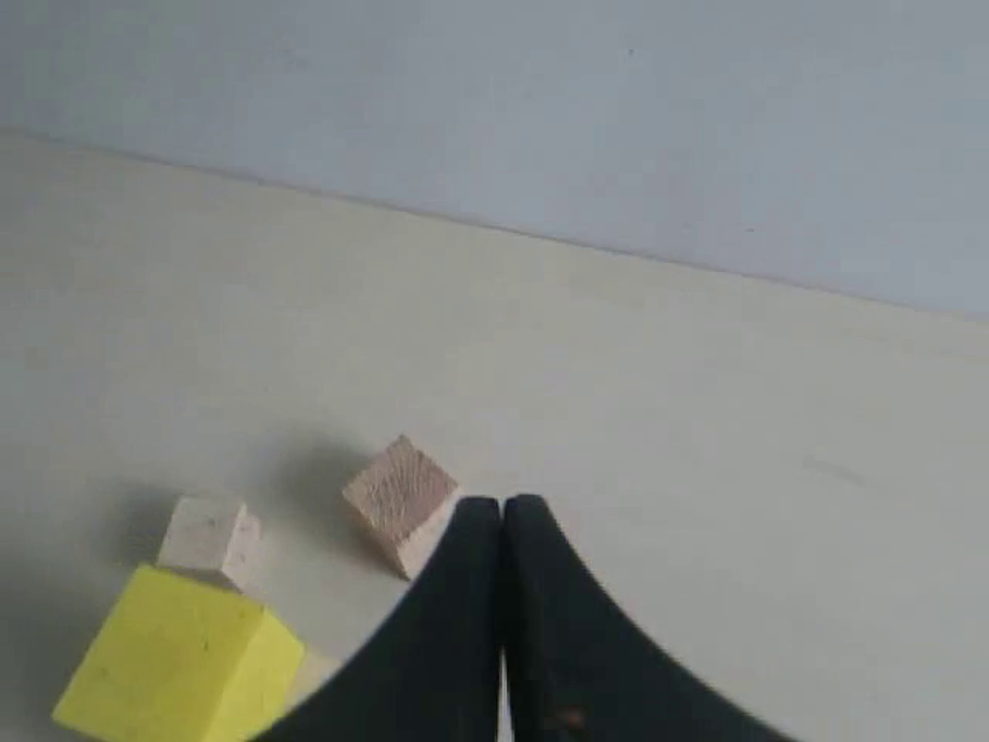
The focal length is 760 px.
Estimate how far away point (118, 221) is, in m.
0.65
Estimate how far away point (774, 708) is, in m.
0.39
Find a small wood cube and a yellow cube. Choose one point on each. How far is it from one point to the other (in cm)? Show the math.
Small wood cube: pixel (404, 498), depth ≈ 42.4 cm
Yellow cube: pixel (190, 660), depth ≈ 29.3 cm
Gap across the image ≈ 7.4 cm
Depth gap = 42.4 − 29.3 = 13.1 cm
Total distance = √(gap across the image² + depth gap²) = √(7.4² + 13.1²) = 15.0 cm
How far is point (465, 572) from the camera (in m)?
0.09
